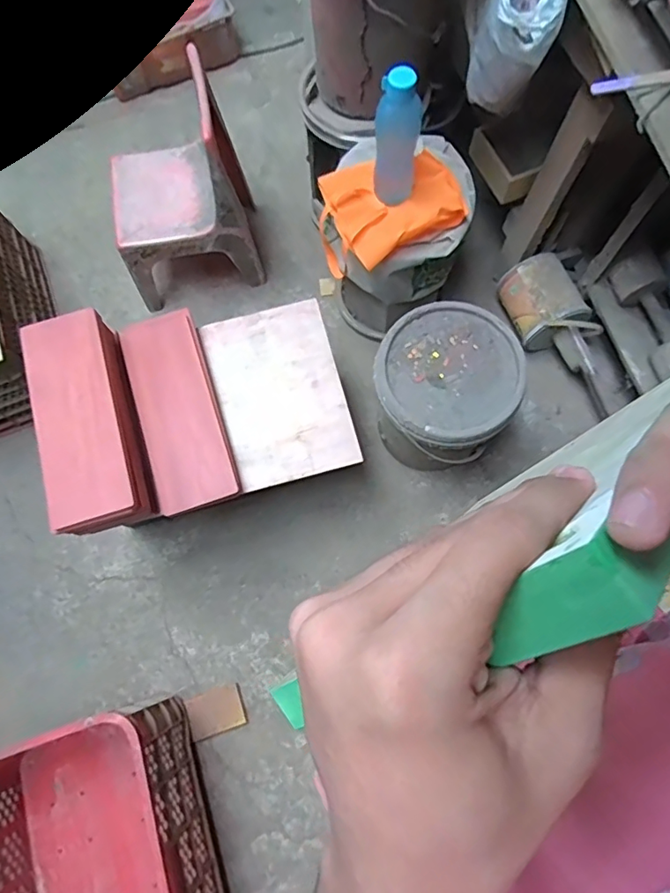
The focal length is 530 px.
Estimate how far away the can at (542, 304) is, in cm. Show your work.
Edge pixels: (504, 274), (550, 346)
Actual span ~ 23.3 cm
Span in the image = sqrt((550 - 504)**2 + (346 - 274)**2) = 85 px
Depth = focal length * actual span / span in the image = 530 * 23.3 / 85 = 145.3 cm
